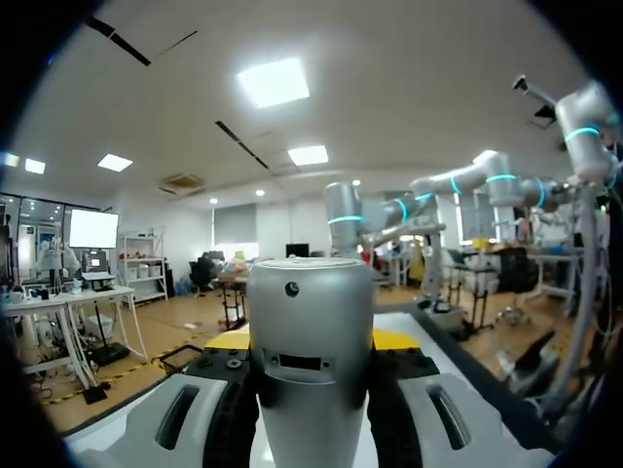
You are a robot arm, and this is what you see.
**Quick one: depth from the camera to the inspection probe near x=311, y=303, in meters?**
about 0.066 m

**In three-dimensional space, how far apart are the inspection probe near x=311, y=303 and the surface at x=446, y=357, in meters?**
about 0.476 m

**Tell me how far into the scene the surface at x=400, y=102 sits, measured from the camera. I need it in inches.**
about 74.6 in

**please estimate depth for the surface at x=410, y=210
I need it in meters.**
about 0.773 m

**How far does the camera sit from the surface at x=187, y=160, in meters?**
about 2.802 m

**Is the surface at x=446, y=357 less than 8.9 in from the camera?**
nope

